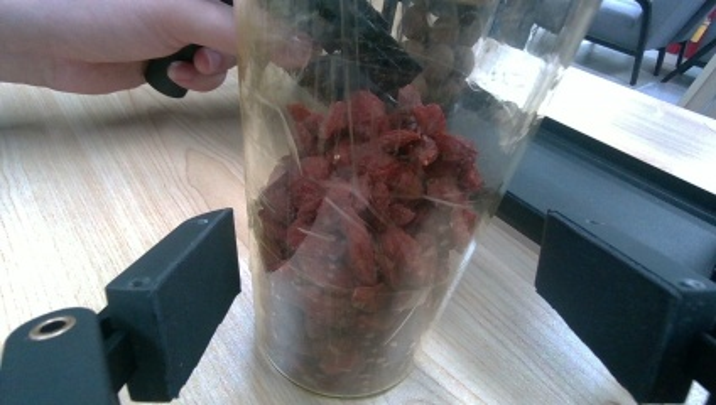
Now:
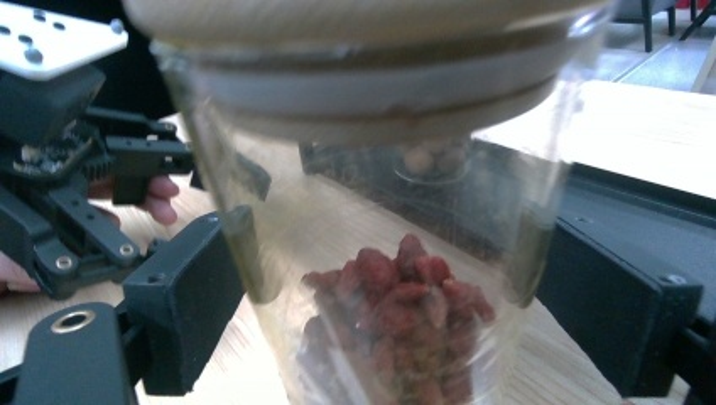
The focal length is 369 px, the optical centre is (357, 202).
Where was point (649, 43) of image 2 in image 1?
[635, 76]
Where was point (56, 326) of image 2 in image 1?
on the gripper
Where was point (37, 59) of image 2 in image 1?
out of view
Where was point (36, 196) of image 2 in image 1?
out of view
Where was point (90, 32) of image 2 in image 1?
out of view
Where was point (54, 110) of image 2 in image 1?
out of view
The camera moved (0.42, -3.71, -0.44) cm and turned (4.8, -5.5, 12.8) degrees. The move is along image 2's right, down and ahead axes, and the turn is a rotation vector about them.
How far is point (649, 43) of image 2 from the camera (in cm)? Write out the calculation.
Match in image 1: (635, 76)
Lens distortion: small
With the camera's turn undone = (635, 76) rotated by (-4.8, 5.5, -12.8) degrees = (650, 37)
Shift in y = 37 - 43 = -6 px, too small to triangulate
Depth: about 244.2 cm
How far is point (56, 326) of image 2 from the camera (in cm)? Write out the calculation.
Match in image 1: it moves with the camera, so can't triangulate
Depth: about 5.7 cm
